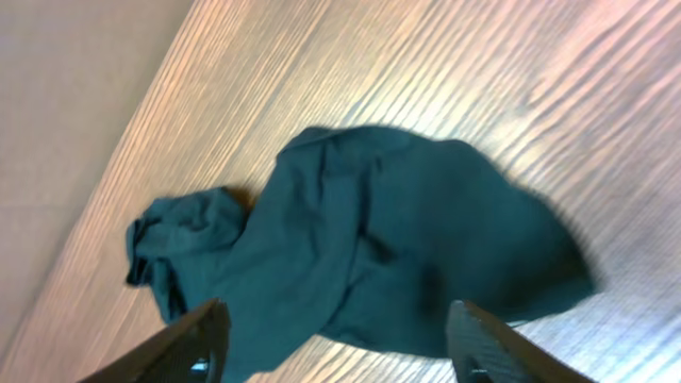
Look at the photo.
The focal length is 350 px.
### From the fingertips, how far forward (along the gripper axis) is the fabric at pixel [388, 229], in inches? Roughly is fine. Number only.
8

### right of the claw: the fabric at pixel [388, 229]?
yep

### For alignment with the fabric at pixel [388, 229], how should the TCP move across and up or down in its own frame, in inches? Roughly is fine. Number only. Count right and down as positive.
2, 3

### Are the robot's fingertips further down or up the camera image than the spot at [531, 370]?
up

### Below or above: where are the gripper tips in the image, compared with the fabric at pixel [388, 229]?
below

